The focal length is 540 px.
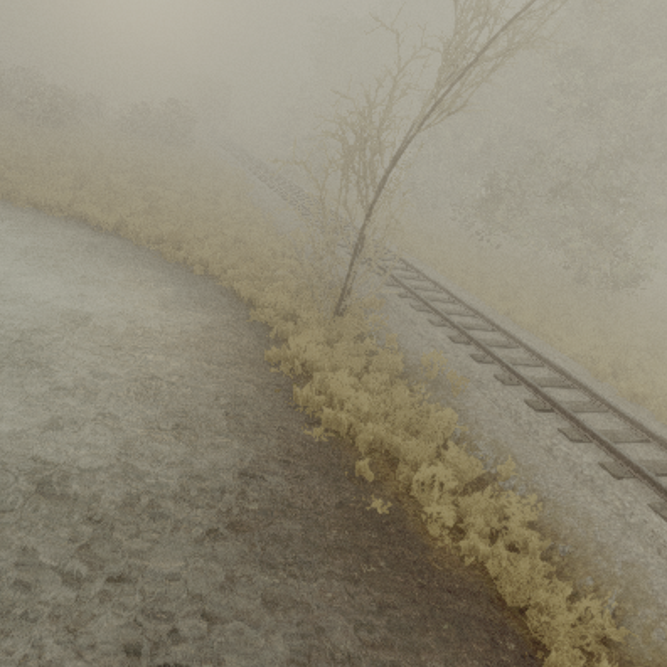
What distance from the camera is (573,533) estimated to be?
24.5ft

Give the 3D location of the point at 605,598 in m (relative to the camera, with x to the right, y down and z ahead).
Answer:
(3.30, 3.20, 6.54)

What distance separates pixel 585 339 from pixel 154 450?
13640 millimetres

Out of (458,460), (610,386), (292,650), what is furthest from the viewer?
(610,386)

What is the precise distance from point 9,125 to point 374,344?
1074 inches

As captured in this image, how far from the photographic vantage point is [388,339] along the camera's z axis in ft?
40.5

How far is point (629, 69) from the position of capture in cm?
1940

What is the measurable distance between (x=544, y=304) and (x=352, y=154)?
37.6 ft

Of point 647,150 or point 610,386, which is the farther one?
point 647,150

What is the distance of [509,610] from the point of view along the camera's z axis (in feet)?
21.4

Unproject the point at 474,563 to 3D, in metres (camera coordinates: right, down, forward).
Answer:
(1.86, 3.01, 7.13)

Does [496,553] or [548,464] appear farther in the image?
[548,464]

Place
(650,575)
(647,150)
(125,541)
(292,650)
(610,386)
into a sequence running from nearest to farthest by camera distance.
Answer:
(292,650) < (125,541) < (650,575) < (610,386) < (647,150)

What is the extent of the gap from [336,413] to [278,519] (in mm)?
2545

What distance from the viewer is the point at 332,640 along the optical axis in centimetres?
567

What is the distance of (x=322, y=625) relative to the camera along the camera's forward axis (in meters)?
5.80

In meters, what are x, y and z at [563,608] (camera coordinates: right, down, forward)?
(2.73, 3.25, 6.40)

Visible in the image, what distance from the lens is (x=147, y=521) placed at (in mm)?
6592

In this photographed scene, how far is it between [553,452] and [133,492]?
21.9ft

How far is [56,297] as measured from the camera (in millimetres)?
11775

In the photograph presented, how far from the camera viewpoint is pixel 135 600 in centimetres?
561

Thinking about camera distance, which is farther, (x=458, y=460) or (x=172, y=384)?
(x=172, y=384)

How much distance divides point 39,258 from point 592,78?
1920cm
